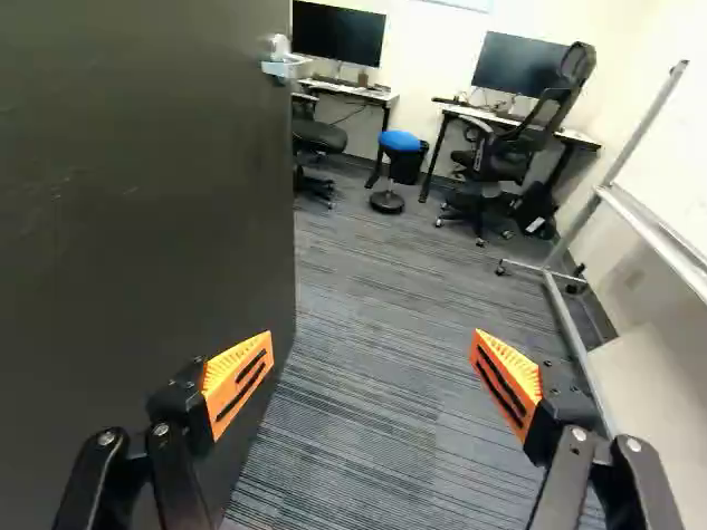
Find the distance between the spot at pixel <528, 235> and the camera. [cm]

227.9

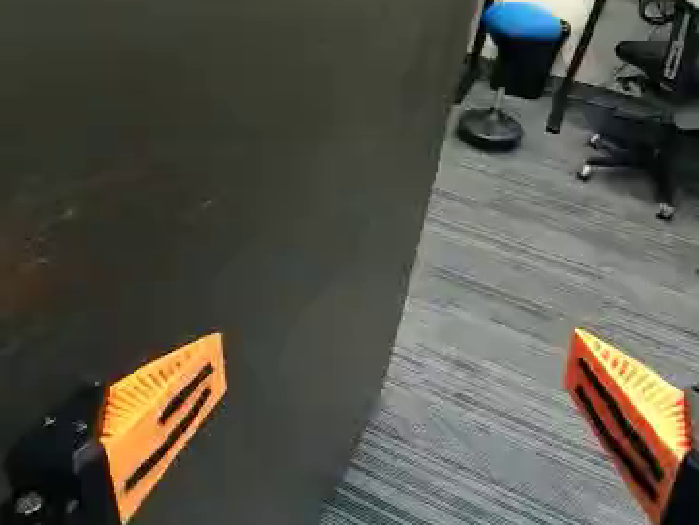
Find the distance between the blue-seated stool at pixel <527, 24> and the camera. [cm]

171.9

